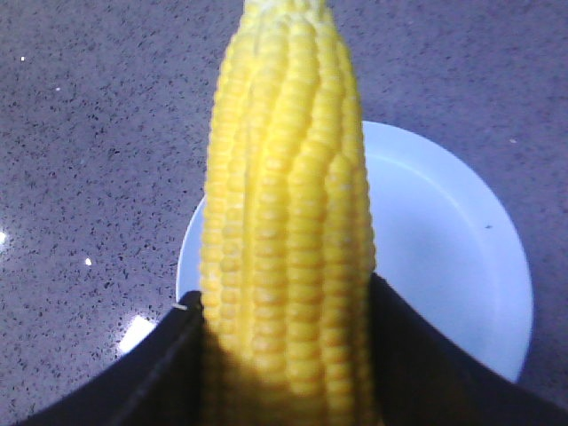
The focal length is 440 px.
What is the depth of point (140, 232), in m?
0.28
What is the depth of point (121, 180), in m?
0.30
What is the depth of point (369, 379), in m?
0.07
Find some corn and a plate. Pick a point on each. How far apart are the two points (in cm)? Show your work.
Corn: pixel (287, 266), depth ≈ 9.6 cm
Plate: pixel (450, 253), depth ≈ 24.9 cm
Offset across the image ≈ 9.6 cm
Depth offset = 24.9 - 9.6 = 15.3 cm
Total distance = √(offset across the image² + depth offset²) = √(9.6² + 15.3²) = 18.1 cm
